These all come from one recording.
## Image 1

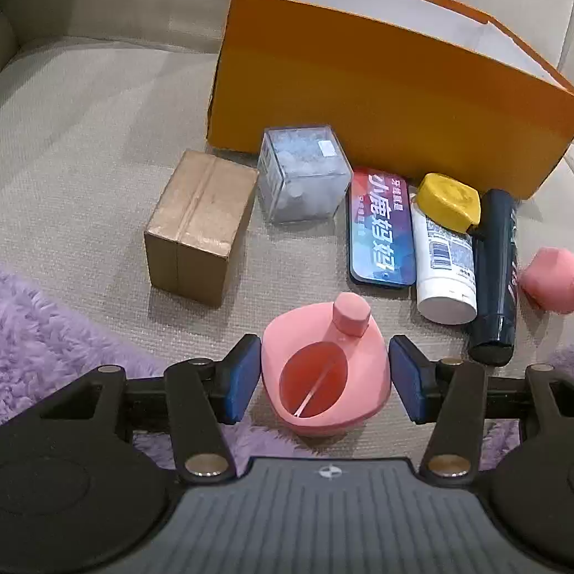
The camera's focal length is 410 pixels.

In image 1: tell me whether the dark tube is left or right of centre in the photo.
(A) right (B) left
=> (A)
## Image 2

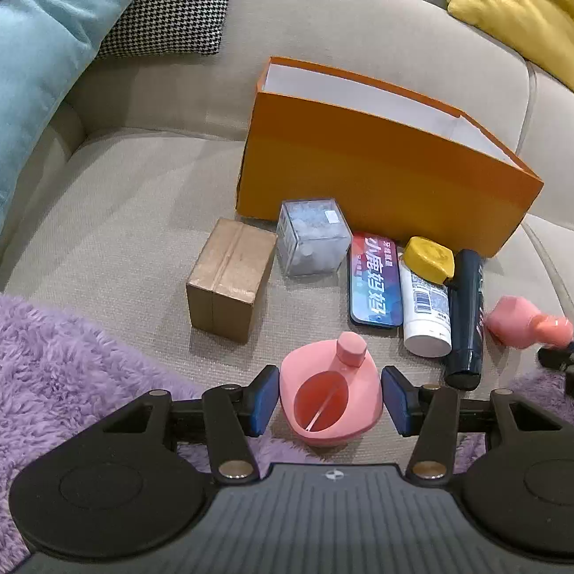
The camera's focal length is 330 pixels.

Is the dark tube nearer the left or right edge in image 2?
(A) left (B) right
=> (B)
